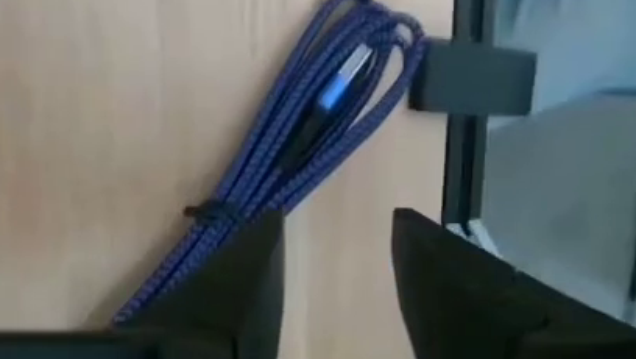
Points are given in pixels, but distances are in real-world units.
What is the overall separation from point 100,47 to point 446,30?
0.123 m

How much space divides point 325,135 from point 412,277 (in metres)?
0.074

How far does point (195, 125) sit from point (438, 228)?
0.078 metres

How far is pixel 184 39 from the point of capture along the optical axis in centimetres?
13.6

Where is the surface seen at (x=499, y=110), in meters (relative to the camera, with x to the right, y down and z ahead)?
(0.072, -0.028, 0.202)

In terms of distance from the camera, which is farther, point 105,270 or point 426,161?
point 426,161

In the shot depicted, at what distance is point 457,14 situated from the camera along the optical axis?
188mm

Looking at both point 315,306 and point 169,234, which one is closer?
point 169,234

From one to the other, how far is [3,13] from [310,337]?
13.5cm

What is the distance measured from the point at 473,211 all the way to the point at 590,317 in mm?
148

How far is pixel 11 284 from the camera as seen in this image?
4.88 inches

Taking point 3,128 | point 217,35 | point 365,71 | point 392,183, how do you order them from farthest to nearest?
point 392,183 → point 365,71 → point 217,35 → point 3,128

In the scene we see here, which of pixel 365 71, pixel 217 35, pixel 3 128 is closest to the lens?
pixel 3 128

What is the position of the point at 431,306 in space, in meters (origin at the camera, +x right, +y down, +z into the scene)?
(0.019, 0.021, 0.087)

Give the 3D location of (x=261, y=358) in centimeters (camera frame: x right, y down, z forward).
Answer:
(-0.9, 2.7, 7.8)

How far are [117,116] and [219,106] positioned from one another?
29mm

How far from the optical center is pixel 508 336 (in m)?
0.063

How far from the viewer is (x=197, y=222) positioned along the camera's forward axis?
0.145 meters

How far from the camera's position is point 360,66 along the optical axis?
6.31 inches

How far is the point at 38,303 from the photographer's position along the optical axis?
12.8 centimetres

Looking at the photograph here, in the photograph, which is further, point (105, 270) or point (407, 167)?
point (407, 167)

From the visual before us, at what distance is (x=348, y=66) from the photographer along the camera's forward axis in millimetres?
158

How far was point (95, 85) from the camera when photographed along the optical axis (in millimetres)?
126
